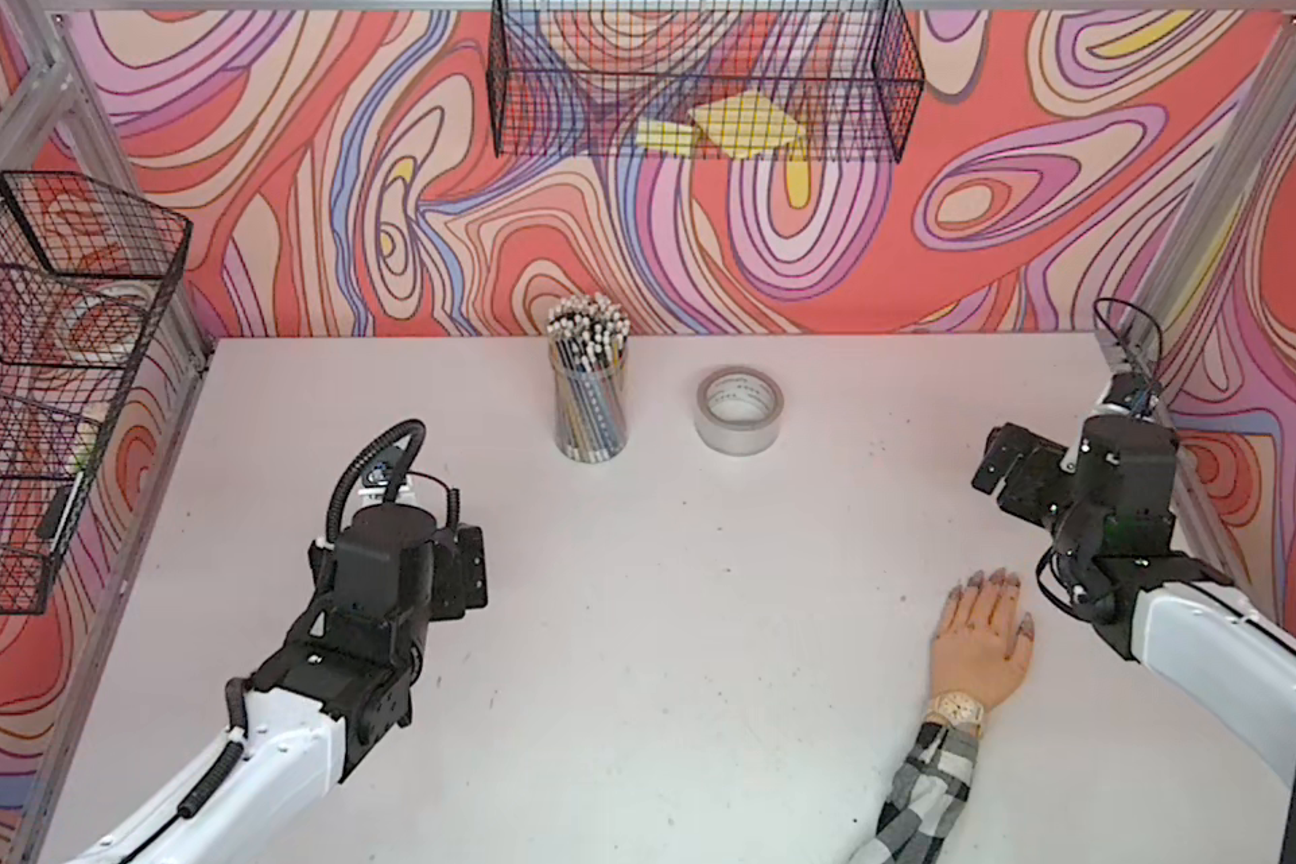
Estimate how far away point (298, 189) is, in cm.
110.5
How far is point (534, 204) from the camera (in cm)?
112.2
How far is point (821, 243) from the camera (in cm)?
117.0
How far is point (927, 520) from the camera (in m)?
1.062
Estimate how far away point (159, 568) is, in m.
1.029
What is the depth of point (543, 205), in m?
1.121
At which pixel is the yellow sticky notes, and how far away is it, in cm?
(738, 124), 93.2 cm
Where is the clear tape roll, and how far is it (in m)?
(736, 409), 1.151 m
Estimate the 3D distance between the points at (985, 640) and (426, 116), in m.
0.770
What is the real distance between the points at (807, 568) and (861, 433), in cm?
21.1
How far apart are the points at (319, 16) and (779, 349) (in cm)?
64.7
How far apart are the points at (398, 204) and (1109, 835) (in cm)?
94.7
